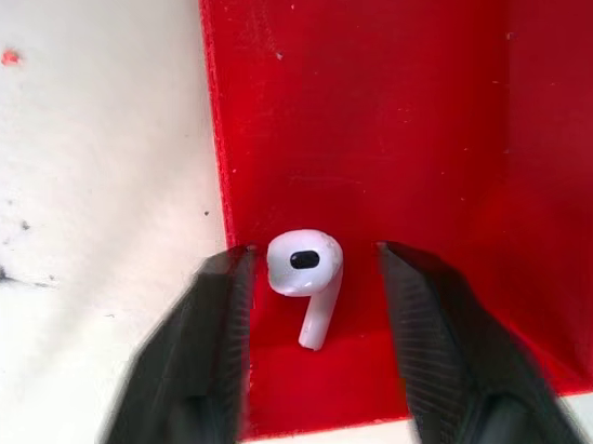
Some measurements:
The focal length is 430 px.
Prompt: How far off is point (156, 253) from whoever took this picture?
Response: That's 11.4 cm.

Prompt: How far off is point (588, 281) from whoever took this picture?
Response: 9.0 cm, roughly.

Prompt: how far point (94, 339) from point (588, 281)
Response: Just about 12.3 cm.

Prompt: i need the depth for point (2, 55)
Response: Roughly 10.1 cm.

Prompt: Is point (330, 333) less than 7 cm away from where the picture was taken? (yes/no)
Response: no

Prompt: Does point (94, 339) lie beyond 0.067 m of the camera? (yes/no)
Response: yes

